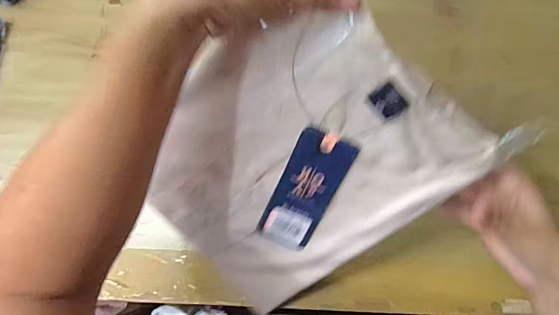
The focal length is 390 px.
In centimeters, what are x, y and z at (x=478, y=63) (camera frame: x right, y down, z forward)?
(24.0, -11.3, 44.3)

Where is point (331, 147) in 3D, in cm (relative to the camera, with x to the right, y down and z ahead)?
(4.1, -0.8, 29.7)

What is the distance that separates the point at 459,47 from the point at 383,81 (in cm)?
25.6

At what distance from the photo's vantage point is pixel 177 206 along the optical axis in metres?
0.363

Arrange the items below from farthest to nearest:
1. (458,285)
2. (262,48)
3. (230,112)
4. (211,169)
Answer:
(458,285) > (211,169) > (230,112) > (262,48)

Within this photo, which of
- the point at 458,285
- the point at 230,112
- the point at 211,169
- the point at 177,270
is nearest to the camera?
the point at 230,112

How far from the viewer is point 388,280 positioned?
38.7 centimetres

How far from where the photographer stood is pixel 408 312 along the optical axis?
0.380 metres

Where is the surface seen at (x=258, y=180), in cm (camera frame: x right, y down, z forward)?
(-1.6, 1.8, 32.9)

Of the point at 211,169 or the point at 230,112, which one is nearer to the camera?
the point at 230,112

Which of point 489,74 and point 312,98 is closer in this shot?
point 312,98

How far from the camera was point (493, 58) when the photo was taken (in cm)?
44.0

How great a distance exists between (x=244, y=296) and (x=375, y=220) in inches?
6.00

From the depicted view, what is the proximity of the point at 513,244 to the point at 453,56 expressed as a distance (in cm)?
25.4

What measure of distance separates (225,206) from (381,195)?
0.132 metres

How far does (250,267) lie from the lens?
15.08 inches

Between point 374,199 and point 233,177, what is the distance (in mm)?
117

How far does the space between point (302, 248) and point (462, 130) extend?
17.2 cm

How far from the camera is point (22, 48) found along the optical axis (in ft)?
1.688

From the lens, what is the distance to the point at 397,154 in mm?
295

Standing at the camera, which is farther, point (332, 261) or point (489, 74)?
point (489, 74)

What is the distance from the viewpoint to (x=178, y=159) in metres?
0.335

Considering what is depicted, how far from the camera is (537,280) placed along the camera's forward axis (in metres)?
0.283
